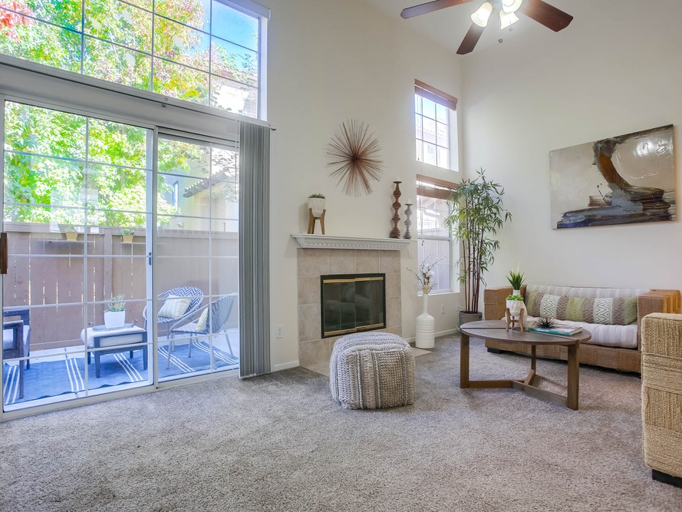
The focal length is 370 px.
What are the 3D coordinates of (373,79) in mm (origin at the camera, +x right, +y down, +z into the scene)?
(398, -2088, 4405)

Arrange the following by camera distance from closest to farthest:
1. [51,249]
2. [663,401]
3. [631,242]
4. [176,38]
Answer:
[663,401] → [51,249] → [176,38] → [631,242]

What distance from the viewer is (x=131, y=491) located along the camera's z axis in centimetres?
168

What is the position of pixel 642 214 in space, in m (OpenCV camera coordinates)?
(3.12, -0.43, 3.73)

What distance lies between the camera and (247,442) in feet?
6.96

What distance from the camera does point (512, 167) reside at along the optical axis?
4.88 meters

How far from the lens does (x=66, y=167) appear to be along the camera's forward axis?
2.75 meters

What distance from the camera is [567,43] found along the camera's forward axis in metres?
4.36

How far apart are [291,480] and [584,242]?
13.4ft

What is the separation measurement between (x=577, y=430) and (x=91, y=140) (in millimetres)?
3820

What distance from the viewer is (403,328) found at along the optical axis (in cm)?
454

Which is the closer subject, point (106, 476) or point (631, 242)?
point (106, 476)

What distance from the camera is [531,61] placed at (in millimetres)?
4699

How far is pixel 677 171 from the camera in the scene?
11.6ft

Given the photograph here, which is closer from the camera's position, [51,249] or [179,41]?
[51,249]

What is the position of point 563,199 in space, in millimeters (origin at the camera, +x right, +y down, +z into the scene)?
(2664, -678, 4353)

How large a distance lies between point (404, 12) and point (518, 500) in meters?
3.04

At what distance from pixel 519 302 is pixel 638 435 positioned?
3.51 feet

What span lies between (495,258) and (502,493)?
390 centimetres

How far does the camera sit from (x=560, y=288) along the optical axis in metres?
4.24

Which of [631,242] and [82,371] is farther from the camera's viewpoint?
[631,242]

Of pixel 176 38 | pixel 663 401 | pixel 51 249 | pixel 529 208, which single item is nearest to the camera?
pixel 663 401

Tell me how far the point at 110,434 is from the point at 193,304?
4.03 feet
